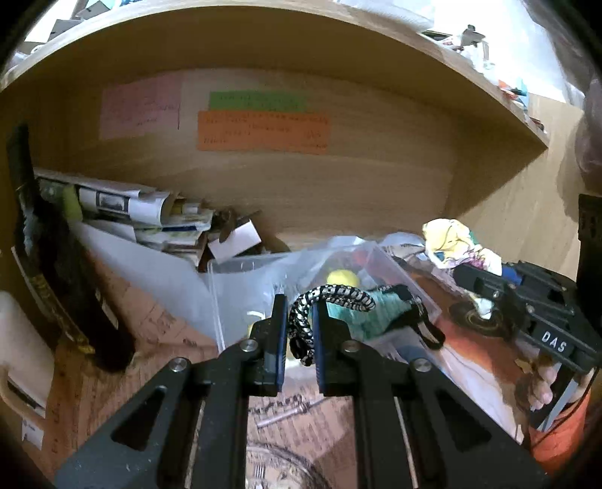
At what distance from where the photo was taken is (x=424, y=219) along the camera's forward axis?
0.48 metres

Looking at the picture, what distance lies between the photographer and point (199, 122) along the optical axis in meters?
0.28

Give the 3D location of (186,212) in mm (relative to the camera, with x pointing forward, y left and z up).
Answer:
(290, 158, 43)

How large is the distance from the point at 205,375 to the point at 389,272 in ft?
1.02

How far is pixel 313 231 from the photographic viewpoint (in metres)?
0.43

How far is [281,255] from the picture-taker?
31.9cm

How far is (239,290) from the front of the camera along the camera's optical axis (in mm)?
309

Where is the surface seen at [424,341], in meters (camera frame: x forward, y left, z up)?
(0.202, -0.129, -0.103)

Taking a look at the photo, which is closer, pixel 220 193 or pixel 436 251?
pixel 436 251

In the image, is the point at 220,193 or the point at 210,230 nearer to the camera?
the point at 210,230

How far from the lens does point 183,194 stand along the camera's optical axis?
1.076 ft

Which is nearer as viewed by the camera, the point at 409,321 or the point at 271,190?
the point at 409,321

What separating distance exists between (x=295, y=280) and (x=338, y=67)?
31.2 cm

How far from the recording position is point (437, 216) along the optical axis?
48.1 centimetres

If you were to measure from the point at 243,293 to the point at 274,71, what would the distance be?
324 millimetres

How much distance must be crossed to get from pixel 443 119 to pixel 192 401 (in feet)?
1.75

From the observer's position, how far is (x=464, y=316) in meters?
0.33

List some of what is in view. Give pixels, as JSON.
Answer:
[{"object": "black-and-white braided cord", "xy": [331, 299]}, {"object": "clear plastic bin", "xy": [233, 297]}, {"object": "dark bottle", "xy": [56, 271]}]
